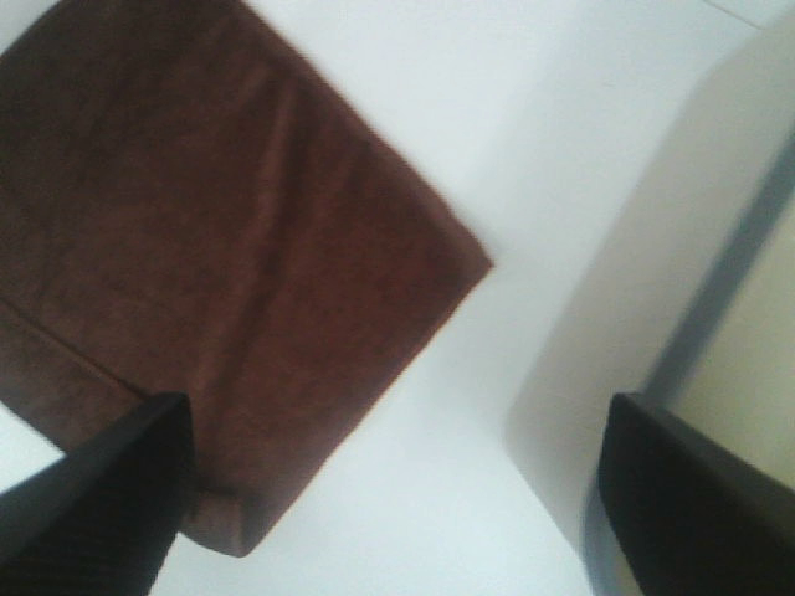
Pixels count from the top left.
### How far do the arm's fingertips sit from the dark brown towel at (216, 239)?
1: 20 centimeters
2: 28 centimeters
2

